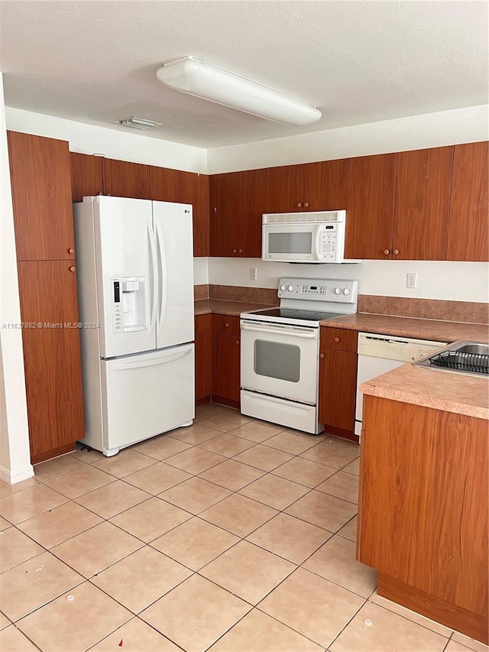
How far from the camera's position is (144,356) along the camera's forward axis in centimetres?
358

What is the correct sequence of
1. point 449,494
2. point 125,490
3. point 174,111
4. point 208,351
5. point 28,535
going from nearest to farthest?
point 449,494
point 28,535
point 125,490
point 174,111
point 208,351

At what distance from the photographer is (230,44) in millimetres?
2348

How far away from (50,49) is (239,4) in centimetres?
106

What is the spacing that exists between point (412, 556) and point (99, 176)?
10.5ft

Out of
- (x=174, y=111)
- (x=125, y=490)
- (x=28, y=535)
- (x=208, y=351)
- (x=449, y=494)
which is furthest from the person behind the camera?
(x=208, y=351)

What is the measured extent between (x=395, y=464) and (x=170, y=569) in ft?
3.74

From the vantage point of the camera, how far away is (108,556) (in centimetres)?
236

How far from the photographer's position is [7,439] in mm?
3045

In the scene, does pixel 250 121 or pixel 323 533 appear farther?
pixel 250 121

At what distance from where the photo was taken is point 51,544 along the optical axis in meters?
2.45

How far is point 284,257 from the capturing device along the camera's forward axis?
4.05 meters

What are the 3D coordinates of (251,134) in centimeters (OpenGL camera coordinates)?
(6, 166, -430)

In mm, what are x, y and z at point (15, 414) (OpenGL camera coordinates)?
(-1417, -549, -3059)

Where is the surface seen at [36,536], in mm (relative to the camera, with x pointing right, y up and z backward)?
(-1060, -1074, -2516)

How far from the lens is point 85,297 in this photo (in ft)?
11.2

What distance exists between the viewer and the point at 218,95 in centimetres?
275

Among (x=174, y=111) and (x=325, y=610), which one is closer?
(x=325, y=610)

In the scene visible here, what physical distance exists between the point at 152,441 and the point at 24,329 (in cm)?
128

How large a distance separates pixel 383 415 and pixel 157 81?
2.27 meters

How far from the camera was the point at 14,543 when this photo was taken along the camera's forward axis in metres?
2.46

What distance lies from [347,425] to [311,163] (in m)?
2.05

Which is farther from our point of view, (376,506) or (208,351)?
(208,351)
